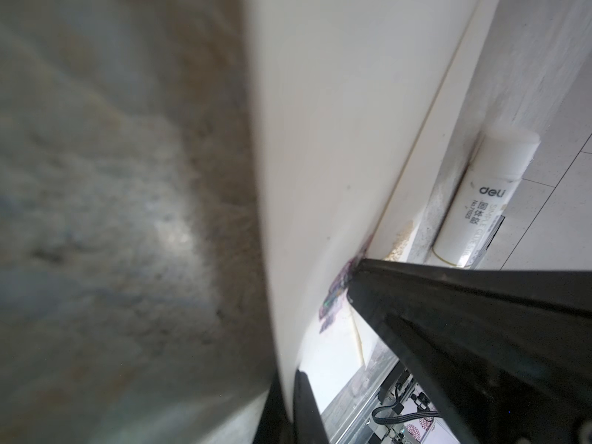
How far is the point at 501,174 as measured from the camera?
0.152m

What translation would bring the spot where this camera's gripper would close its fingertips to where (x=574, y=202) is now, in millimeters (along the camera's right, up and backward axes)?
(471, 85, -353)

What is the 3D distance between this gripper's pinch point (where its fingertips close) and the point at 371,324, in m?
0.039

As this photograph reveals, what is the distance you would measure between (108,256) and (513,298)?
95mm

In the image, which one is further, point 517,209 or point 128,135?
point 517,209

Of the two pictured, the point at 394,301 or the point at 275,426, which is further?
the point at 394,301

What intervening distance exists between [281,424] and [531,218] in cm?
63.1

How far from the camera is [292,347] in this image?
0.084m

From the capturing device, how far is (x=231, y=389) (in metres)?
0.071

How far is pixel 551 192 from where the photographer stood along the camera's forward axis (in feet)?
1.507

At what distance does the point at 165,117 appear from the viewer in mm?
32

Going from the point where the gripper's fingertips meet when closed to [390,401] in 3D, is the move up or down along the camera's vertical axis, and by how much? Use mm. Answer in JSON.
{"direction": "down", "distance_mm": 192}

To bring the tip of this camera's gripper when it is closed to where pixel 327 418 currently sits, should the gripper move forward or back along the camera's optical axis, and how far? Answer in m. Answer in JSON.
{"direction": "forward", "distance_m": 0.083}

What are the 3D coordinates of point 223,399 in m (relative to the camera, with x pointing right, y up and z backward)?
(-0.022, -0.049, -0.070)

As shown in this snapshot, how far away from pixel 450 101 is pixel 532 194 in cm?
54.0

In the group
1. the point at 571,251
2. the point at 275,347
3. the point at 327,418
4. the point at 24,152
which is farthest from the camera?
the point at 571,251

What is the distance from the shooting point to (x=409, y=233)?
129 mm

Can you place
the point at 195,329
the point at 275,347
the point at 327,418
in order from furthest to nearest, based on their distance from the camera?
the point at 327,418, the point at 275,347, the point at 195,329

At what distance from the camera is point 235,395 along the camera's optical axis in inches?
2.91

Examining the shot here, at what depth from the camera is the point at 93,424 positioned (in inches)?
1.72

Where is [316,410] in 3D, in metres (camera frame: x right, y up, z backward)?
(0.006, -0.050, -0.068)

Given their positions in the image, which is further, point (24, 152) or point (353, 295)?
point (353, 295)

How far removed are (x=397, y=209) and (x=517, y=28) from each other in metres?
0.084

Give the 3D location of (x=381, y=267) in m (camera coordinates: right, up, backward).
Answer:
(0.030, -0.015, -0.089)

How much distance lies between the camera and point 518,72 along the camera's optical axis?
0.465 ft
